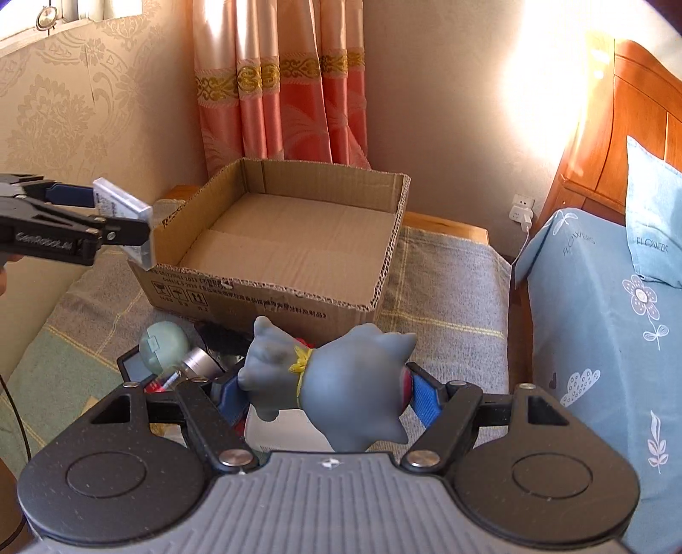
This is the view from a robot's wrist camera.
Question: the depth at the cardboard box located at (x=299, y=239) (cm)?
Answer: 39.2

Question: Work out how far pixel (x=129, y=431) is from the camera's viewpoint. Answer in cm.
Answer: 5.8

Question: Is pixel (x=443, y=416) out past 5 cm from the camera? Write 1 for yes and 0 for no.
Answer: 1

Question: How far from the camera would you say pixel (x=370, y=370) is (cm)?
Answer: 10.8

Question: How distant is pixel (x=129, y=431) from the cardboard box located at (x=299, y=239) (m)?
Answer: 0.349

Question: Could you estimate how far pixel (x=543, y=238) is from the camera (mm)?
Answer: 831

